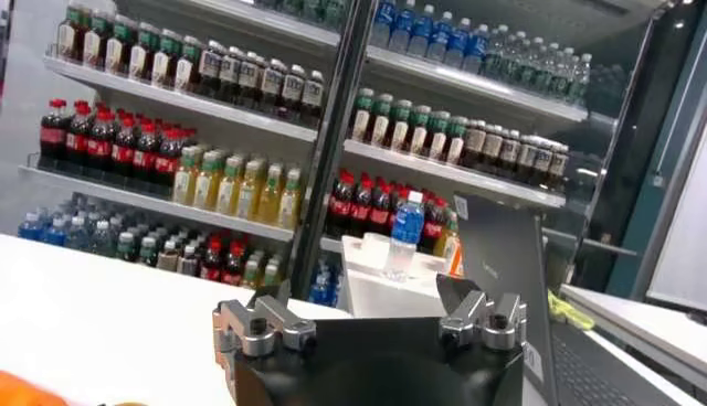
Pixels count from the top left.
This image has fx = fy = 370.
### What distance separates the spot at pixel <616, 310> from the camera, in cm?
111.3 centimetres

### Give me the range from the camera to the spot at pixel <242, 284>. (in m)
1.275 metres

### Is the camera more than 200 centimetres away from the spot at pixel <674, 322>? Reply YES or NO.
NO

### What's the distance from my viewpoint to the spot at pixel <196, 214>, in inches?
47.4 inches

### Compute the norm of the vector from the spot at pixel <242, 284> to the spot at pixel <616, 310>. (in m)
1.210 metres

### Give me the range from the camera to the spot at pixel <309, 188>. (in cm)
115.6 centimetres

